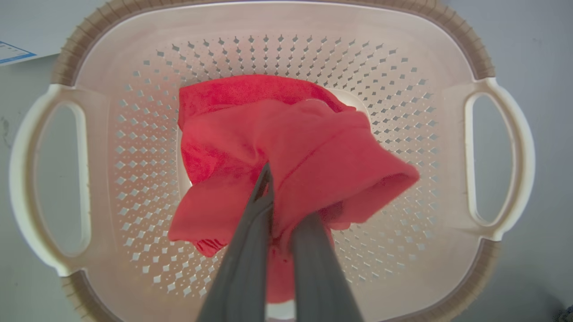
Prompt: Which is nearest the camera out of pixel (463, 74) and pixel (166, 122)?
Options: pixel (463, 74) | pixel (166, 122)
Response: pixel (463, 74)

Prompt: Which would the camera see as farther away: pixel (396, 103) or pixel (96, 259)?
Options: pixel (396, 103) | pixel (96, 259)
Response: pixel (396, 103)

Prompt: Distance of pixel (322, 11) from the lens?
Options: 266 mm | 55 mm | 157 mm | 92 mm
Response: 157 mm

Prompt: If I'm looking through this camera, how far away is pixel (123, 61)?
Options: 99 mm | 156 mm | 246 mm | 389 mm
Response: 156 mm

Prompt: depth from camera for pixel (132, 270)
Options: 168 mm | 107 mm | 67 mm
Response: 168 mm

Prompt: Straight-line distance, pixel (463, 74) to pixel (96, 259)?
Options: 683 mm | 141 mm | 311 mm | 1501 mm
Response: 311 mm

